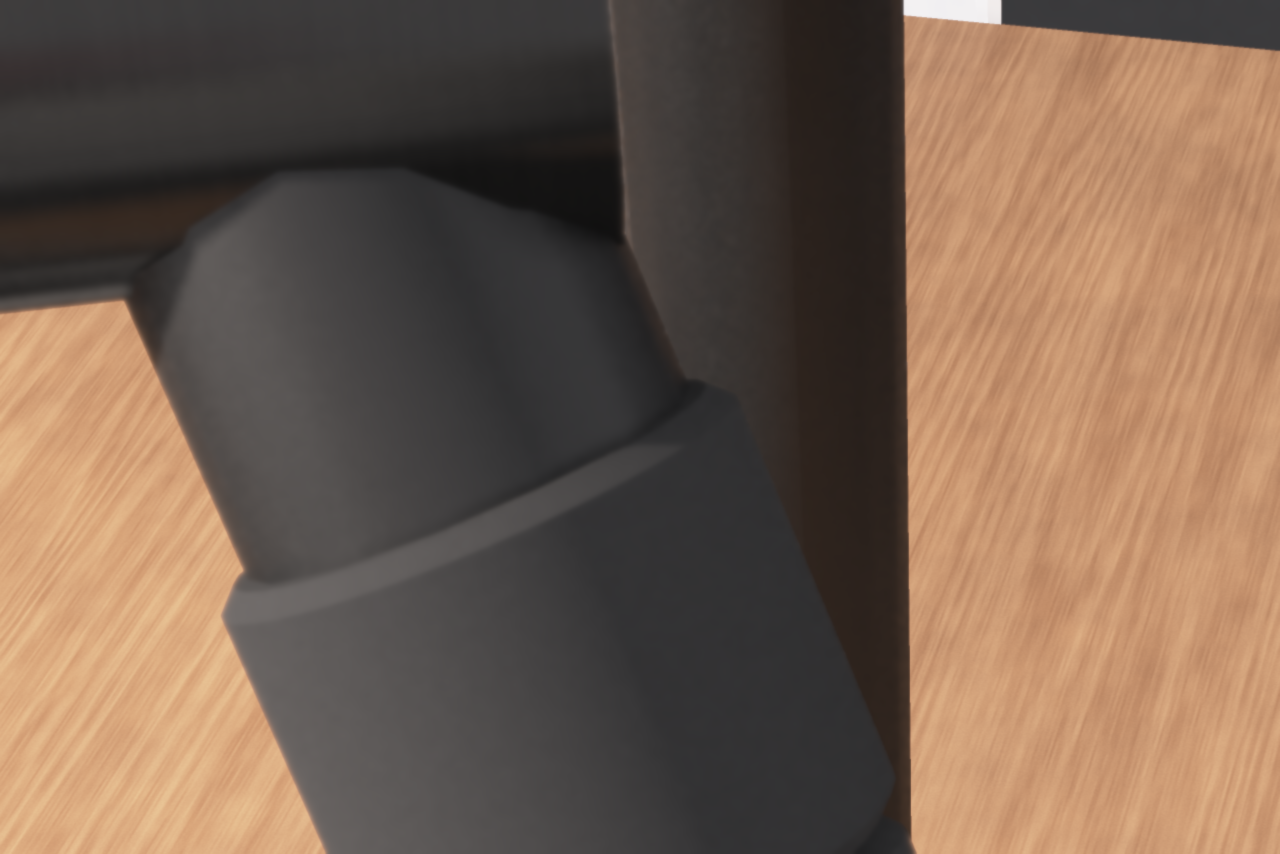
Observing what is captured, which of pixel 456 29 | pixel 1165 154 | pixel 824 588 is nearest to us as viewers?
pixel 456 29

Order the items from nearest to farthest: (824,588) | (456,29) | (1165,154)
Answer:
(456,29), (824,588), (1165,154)

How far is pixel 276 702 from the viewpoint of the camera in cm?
43.4

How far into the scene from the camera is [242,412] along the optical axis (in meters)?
0.42

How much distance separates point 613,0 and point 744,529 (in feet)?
0.98

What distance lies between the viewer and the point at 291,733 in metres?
0.43

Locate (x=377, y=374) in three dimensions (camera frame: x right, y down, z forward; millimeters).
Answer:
(-31, -6, 415)

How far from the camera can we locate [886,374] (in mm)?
772

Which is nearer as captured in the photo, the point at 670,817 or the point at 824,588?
the point at 670,817

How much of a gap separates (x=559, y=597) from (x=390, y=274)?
0.140 feet

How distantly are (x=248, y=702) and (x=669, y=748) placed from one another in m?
0.90

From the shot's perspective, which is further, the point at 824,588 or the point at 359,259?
the point at 824,588

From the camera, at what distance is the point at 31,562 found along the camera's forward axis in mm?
1380

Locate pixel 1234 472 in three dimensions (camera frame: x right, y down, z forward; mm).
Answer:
(230, 18, 1373)

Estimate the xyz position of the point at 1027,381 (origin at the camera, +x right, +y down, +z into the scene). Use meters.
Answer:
(0.156, -0.018, 1.431)

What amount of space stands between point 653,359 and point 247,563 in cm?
5.7

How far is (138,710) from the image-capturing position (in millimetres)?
1304

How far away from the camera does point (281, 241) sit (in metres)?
0.41

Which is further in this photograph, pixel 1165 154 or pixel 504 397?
pixel 1165 154

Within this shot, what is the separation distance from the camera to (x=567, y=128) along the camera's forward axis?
1.349 ft

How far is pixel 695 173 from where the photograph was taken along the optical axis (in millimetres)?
720

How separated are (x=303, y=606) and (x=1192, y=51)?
4.129 ft

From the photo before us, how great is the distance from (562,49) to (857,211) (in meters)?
0.33
